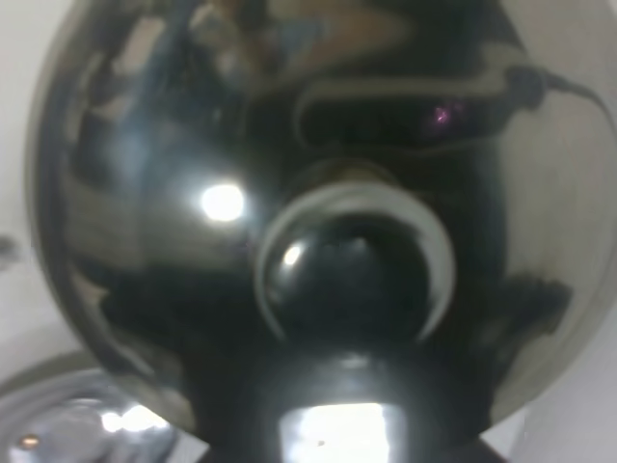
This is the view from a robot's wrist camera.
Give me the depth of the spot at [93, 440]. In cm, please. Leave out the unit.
22.0
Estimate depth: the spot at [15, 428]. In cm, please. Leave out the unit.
19.8
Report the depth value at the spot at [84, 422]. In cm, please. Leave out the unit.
21.4
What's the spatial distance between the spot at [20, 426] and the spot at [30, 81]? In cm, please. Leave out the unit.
11.8
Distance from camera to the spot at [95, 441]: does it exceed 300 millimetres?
no
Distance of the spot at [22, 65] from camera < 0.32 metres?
yes
